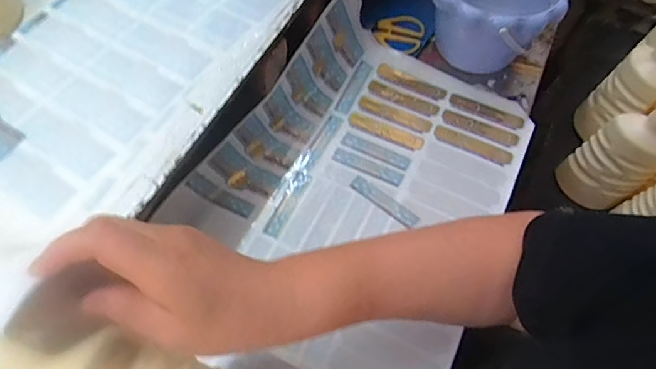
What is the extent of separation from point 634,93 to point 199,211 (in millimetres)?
714

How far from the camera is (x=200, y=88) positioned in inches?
16.79

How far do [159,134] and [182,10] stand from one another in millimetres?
152

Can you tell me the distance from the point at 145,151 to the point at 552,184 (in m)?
0.74

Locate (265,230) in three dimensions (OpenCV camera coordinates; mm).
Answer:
(-66, 49, 495)

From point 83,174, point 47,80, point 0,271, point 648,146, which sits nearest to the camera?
point 0,271

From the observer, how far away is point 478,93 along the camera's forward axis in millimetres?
599

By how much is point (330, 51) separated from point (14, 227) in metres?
0.37

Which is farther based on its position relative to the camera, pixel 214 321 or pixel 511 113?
pixel 511 113

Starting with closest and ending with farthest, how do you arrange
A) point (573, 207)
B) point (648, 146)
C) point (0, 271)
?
point (0, 271)
point (648, 146)
point (573, 207)

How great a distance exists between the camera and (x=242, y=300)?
0.28m

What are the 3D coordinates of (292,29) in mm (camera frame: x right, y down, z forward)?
(-38, -166, 491)

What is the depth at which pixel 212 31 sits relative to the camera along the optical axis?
45.7 centimetres

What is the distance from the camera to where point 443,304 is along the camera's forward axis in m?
0.34

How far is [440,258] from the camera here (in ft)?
1.09

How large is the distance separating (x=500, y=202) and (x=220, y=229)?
0.31 metres

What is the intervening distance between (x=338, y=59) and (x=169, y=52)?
0.21m

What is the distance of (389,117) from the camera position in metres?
0.58

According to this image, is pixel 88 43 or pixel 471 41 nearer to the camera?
pixel 88 43

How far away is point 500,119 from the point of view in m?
0.58

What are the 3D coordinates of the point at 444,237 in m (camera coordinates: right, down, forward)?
(0.087, 0.040, 0.350)

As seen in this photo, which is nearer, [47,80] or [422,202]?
[47,80]

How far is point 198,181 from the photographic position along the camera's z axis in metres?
0.51
